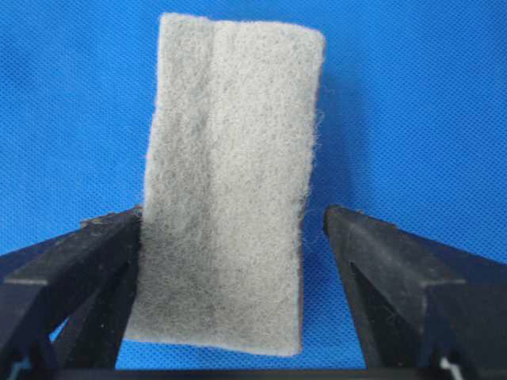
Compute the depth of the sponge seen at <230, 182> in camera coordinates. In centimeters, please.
15 cm
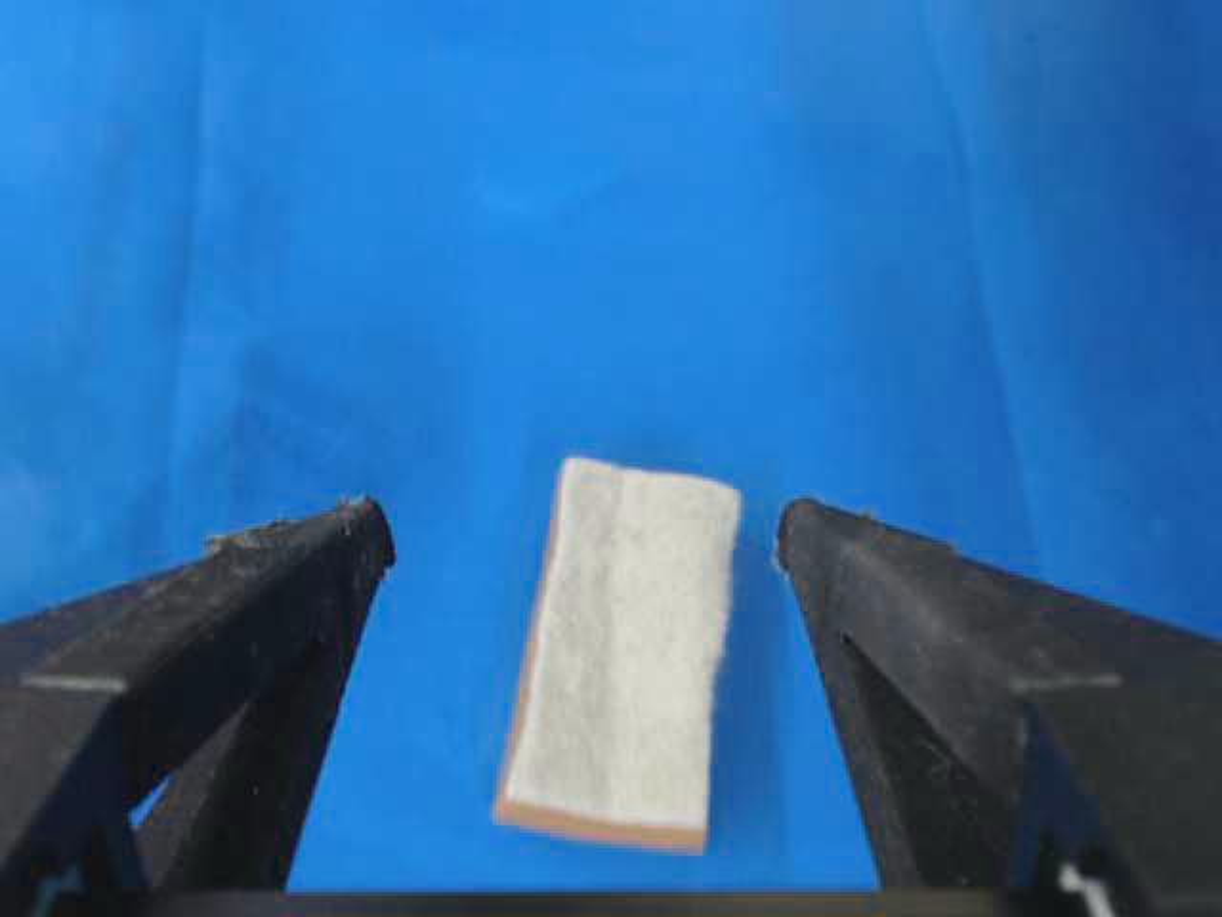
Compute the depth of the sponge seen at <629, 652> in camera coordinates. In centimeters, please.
36 cm
